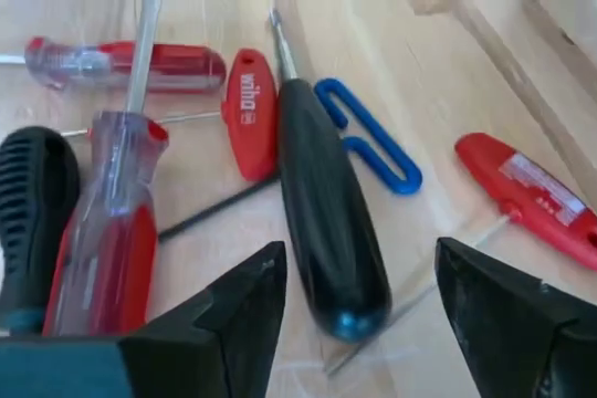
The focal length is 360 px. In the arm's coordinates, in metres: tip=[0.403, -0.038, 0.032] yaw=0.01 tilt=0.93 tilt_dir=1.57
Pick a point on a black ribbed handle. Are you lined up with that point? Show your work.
Black ribbed handle: at (28, 221)
Where the gripper would land if lowered straight down: (358, 258)
Gap right in the image ≈ -0.116 m
Gap up in the image ≈ 0.017 m
Image right, in the arm's axes = (cos(yaw), sin(yaw)) = (cos(0.01), sin(0.01)) = (1.000, 0.010)
Image up, in the arm's axes = (-sin(yaw), cos(yaw)) = (-0.010, 1.000)
Move = gap right * image right + gap up * image up = -0.116 * (1.000, 0.010) + 0.017 * (-0.010, 1.000) = (-0.116, 0.016) m
Goal = tip + move = (0.403, -0.038) + (-0.116, 0.016) = (0.287, -0.022) m
Length of the move = sqrt((-0.116)^2 + 0.016^2) = 0.117 m
Lined up (within 0.02 m)? 0.117 >= 0.02, so no
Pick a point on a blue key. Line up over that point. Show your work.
Blue key: at (372, 132)
Where the gripper would land if lowered straight down: (358, 258)
Gap right in the image ≈ 0.014 m
Gap up in the image ≈ 0.078 m
Image right, in the arm's axes = (cos(yaw), sin(yaw)) = (cos(0.01), sin(0.01)) = (1.000, 0.010)
Image up, in the arm's axes = (-sin(yaw), cos(yaw)) = (-0.010, 1.000)
Move = gap right * image right + gap up * image up = 0.014 * (1.000, 0.010) + 0.078 * (-0.010, 1.000) = (0.013, 0.078) m
Goal = tip + move = (0.403, -0.038) + (0.013, 0.078) = (0.416, 0.040) m
Length of the move = sqrt(0.013^2 + 0.078^2) = 0.079 m
Already lined up (within 0.02 m)? 0.079 >= 0.02, so no
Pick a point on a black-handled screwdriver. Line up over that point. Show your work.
Black-handled screwdriver: at (326, 221)
Where the gripper would land if lowered straight down: (358, 258)
Gap right in the image ≈ -0.010 m
Gap up in the image ≈ 0.013 m
Image right, in the arm's axes = (cos(yaw), sin(yaw)) = (cos(0.01), sin(0.01)) = (1.000, 0.010)
Image up, in the arm's axes = (-sin(yaw), cos(yaw)) = (-0.010, 1.000)
Move = gap right * image right + gap up * image up = -0.010 * (1.000, 0.010) + 0.013 * (-0.010, 1.000) = (-0.010, 0.013) m
Goal = tip + move = (0.403, -0.038) + (-0.010, 0.013) = (0.393, -0.025) m
Length of the move = sqrt((-0.010)^2 + 0.013^2) = 0.016 m
Already lined up (within 0.02 m)? 0.016 < 0.02, so yes
